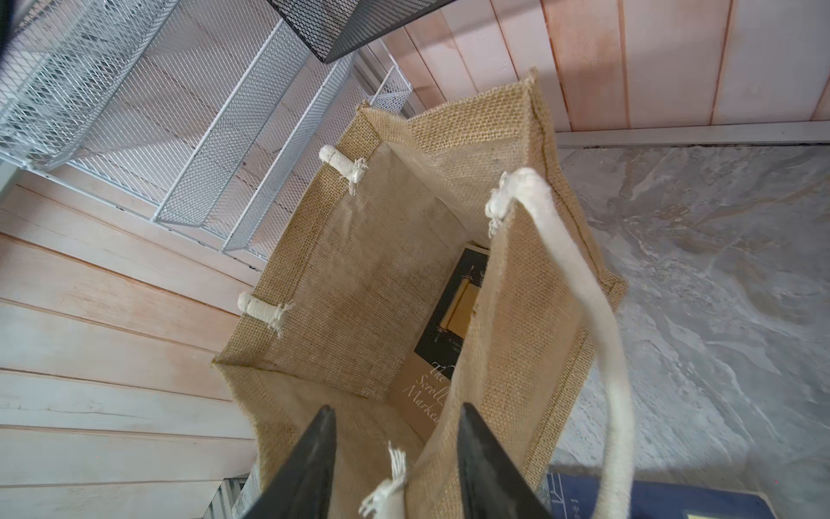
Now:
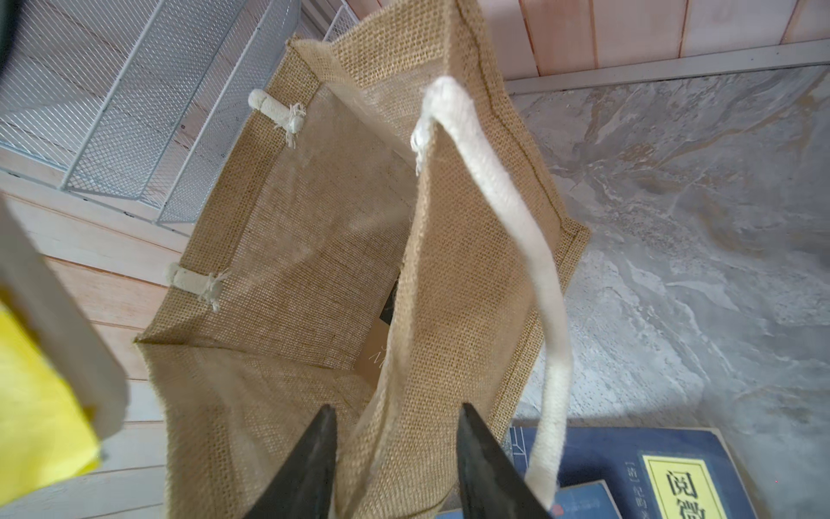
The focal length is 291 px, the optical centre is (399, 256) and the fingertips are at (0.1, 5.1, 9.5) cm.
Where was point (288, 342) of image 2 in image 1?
[333, 370]
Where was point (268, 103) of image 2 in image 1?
[336, 157]
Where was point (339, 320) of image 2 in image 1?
[377, 351]
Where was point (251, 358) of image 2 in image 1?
[303, 383]
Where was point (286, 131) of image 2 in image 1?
[349, 181]
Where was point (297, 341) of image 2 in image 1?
[340, 369]
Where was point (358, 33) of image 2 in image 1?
[434, 115]
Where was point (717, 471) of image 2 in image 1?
out of view
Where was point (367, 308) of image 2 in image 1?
[402, 341]
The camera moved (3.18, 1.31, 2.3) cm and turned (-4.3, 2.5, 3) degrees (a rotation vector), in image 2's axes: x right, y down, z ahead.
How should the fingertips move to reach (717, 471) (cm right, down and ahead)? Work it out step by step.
Match in image 1: out of view, so can't triangulate
Depth ≈ 17.0 cm
Right of the camera ≈ 18.6 cm
Down from the camera ≈ 11.7 cm
From the fingertips = (right, down, depth) − fingertips = (18.6, 11.7, 17.0) − (0.1, 5.1, 9.5) = (18.5, 6.6, 7.5) cm
Would the fingertips close on that exact spot? no
